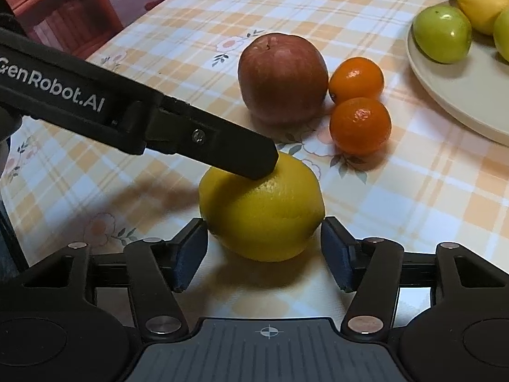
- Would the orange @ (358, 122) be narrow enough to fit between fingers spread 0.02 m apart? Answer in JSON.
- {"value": false}
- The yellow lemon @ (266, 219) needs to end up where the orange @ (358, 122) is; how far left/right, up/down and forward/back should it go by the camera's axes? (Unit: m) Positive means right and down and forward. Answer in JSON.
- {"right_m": 0.053, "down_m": -0.042, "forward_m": 0.059}
